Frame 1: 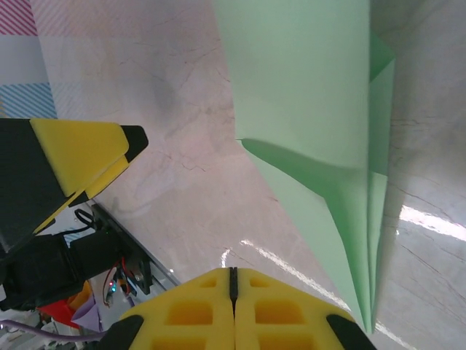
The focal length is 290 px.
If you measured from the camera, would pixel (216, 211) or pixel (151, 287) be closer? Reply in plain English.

Pixel (216, 211), by the look of it.

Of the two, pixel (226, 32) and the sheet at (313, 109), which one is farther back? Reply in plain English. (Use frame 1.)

Pixel (226, 32) is farther.

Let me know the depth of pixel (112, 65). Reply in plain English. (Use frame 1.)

Pixel (112, 65) sits about 30.6 centimeters away.

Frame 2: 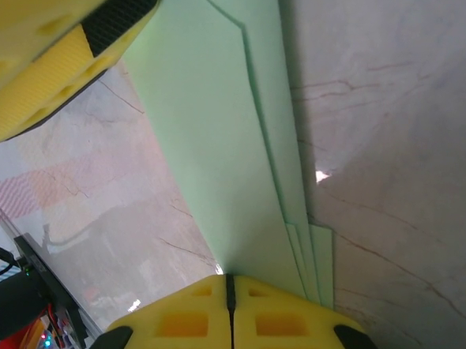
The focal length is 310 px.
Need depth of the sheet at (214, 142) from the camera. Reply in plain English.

It's 7.5 centimeters away.

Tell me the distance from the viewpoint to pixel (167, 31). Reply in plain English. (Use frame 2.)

The camera is 7.2 centimeters from pixel (167, 31).

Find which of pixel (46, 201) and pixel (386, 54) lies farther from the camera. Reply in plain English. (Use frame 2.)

Pixel (46, 201) sits farther back.

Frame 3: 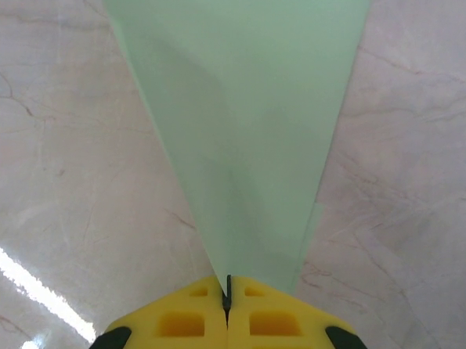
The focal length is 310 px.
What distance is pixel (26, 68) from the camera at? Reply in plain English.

Looks like 12.0 centimeters.

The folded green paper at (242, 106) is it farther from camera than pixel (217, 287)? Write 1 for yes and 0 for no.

1

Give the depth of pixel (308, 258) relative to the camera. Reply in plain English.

11.6 centimeters, roughly.

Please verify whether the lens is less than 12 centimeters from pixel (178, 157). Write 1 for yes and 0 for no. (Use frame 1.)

0

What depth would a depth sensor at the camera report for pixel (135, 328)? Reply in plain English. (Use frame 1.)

Close to 5.8 centimeters.

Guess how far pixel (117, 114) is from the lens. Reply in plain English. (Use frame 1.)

The camera is 33.2 centimeters from pixel (117, 114).

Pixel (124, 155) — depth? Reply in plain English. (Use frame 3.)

Its depth is about 11.7 centimeters.

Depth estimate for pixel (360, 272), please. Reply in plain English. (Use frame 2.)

Pixel (360, 272) sits about 6.2 centimeters away.

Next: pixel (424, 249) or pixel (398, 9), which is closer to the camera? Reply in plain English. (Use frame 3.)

Should be pixel (424, 249).

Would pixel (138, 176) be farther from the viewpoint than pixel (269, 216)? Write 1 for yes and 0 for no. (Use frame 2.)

1

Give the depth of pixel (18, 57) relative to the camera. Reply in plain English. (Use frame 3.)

About 12.1 centimeters from the camera.

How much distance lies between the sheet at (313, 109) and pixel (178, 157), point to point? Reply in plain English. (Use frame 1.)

~14.2 centimeters

